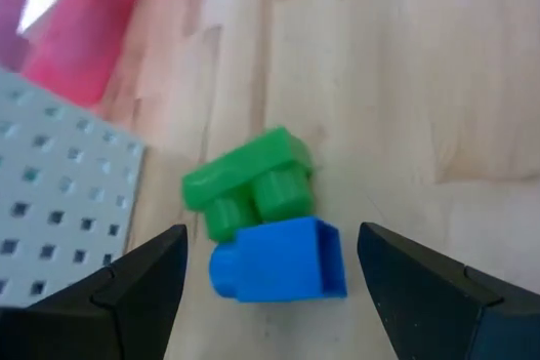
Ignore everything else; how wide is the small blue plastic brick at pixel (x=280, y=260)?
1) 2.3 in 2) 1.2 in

2

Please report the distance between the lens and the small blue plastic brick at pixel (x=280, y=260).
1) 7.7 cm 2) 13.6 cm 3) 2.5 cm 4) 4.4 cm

2

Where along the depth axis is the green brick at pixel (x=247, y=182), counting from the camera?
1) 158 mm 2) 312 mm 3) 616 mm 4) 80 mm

1

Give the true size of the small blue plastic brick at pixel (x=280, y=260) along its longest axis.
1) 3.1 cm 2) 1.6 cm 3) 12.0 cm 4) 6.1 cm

4

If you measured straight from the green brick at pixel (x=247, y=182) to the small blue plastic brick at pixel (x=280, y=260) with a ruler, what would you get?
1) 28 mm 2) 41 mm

2

